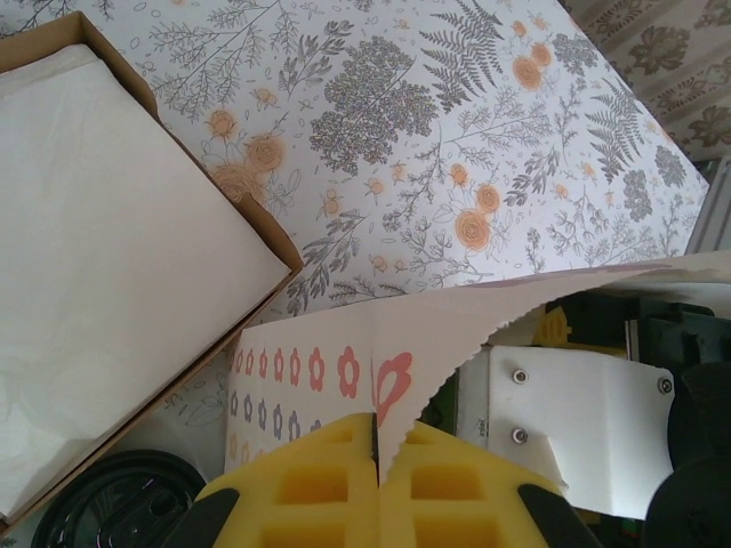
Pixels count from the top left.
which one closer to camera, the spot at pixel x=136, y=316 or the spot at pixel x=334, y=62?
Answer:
The spot at pixel x=136, y=316 is closer.
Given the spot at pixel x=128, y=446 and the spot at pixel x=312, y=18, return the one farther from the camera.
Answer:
The spot at pixel x=312, y=18 is farther.
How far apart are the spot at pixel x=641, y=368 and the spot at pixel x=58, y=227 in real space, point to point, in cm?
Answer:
It's about 30 cm.
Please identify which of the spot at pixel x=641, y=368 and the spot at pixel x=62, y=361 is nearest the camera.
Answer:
The spot at pixel x=641, y=368 is closest.
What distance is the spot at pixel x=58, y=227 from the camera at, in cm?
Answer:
I'd estimate 25 cm.
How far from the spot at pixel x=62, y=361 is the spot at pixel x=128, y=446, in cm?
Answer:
Around 8 cm.
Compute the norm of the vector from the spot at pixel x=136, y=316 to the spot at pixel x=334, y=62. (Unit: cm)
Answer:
Roughly 28 cm.
